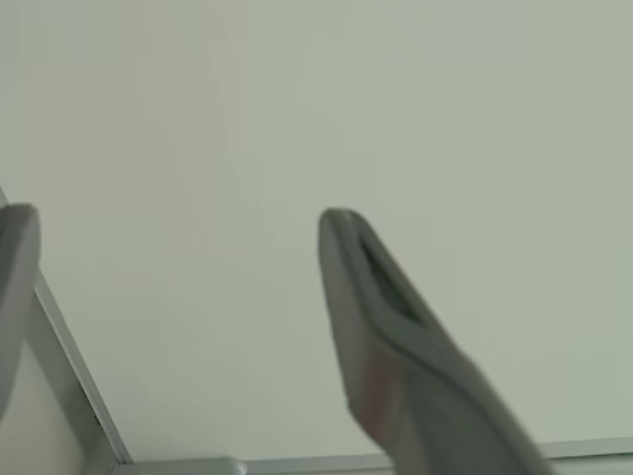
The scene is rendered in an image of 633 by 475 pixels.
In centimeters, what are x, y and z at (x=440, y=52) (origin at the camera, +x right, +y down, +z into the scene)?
(10.6, -16.0, 63.0)

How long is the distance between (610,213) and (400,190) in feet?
0.620

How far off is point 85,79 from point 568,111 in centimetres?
43.7

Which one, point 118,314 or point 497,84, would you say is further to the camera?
point 118,314

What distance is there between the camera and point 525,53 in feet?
2.062

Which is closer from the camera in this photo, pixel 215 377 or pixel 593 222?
pixel 593 222

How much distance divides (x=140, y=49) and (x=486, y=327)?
46.8cm

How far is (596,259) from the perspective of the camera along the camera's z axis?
0.751 metres

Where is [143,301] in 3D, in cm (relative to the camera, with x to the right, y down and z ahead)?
(-19.9, 7.5, 80.5)

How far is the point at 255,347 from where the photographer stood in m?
0.837

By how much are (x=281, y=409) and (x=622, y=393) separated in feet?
1.227

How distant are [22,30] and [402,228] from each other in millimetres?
421

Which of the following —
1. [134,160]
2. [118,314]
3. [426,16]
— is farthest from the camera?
[118,314]

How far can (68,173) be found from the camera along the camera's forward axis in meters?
0.707

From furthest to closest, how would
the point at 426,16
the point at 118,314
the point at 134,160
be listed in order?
the point at 118,314 > the point at 134,160 > the point at 426,16

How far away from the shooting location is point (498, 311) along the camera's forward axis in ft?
2.607

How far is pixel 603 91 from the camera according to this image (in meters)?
0.647

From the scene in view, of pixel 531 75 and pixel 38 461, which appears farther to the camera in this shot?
pixel 38 461

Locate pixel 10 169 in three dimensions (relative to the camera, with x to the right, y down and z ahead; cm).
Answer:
(-32.3, -7.3, 70.4)

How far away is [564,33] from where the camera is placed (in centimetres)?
61.7

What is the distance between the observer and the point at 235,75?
645mm

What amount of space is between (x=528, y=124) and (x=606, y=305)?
0.230 meters

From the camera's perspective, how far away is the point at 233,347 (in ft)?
2.750
